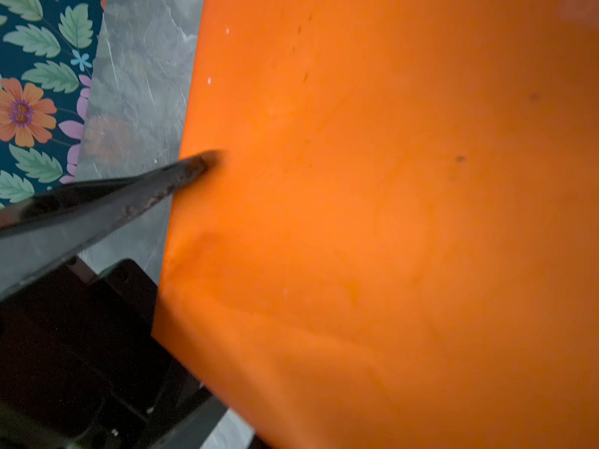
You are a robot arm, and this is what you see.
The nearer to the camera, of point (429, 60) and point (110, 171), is point (429, 60).
